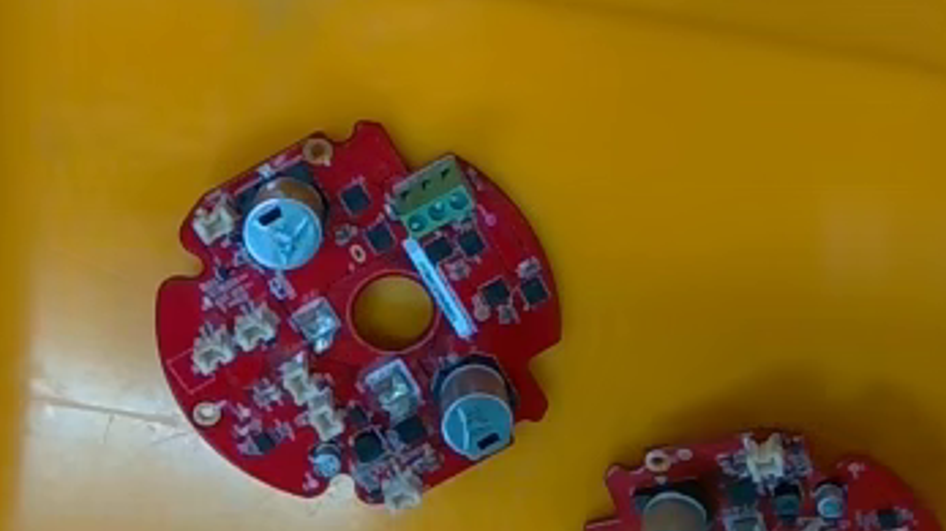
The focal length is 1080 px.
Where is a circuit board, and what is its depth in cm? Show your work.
Location: (276, 368)
Edge pixels: (192, 420), (522, 218)
Size in the image = √((522 − 192)² + (420 − 218)²) = 387 px
True size ≈ 9.1 cm
Distance = focal length × true size ÷ size in the image = 1080 × 9.1 ÷ 387 = 25.4 cm
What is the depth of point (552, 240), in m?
0.249
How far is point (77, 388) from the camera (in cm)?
26.9
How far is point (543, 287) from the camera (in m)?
0.250
